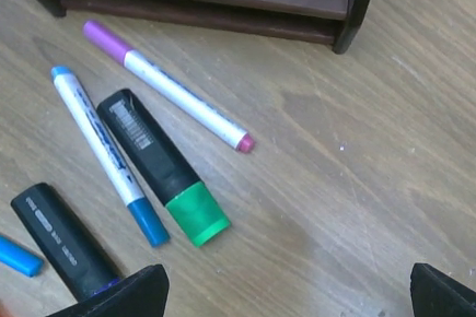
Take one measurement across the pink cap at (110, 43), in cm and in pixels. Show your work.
Actual size ≈ 2.9 cm
Endpoints: (85, 24), (125, 54)
Size in the image = √((125 − 85)² + (54 − 24)²) = 50 px
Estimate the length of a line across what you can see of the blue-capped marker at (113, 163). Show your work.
Actual size ≈ 12.2 cm
Endpoints: (57, 67), (161, 244)
Size in the image = √((161 − 57)² + (244 − 67)²) = 205 px
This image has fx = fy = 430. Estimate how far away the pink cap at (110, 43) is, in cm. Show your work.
Distance from the camera = focal length × actual size ÷ size in the image = 430 × 2.9 ÷ 50 = 24.9 cm
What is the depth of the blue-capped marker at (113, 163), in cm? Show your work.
Distance from the camera = focal length × actual size ÷ size in the image = 430 × 12.2 ÷ 205 = 25.6 cm
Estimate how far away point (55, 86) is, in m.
0.26
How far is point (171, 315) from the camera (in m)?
0.27
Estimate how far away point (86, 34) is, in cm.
25.9
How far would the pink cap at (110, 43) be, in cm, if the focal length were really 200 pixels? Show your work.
Distance from the camera = focal length × actual size ÷ size in the image = 200 × 2.9 ÷ 50 = 11.6 cm
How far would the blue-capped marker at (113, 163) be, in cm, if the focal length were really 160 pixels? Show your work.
Distance from the camera = focal length × actual size ÷ size in the image = 160 × 12.2 ÷ 205 = 9.5 cm
